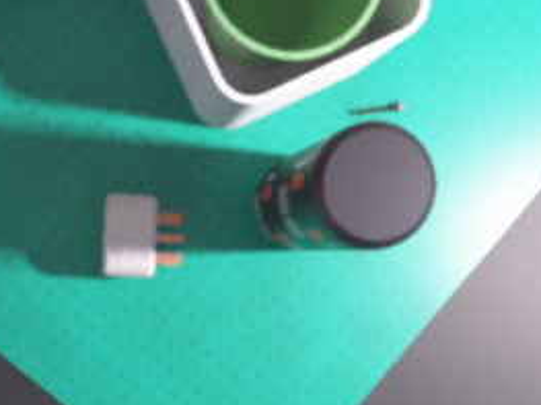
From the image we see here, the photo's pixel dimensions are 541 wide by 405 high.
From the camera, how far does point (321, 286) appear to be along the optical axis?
48.2cm

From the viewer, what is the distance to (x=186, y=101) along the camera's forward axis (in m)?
0.47

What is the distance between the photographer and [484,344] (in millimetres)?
501

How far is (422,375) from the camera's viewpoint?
493 millimetres

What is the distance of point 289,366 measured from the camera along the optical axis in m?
0.48

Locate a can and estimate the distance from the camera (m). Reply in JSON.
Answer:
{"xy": [348, 192], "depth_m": 0.349}

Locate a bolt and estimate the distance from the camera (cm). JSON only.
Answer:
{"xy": [381, 109], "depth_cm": 49.1}

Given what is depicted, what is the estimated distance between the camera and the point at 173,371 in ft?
1.52

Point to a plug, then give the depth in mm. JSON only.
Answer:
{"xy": [136, 235], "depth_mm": 428}

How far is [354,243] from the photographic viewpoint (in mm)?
351
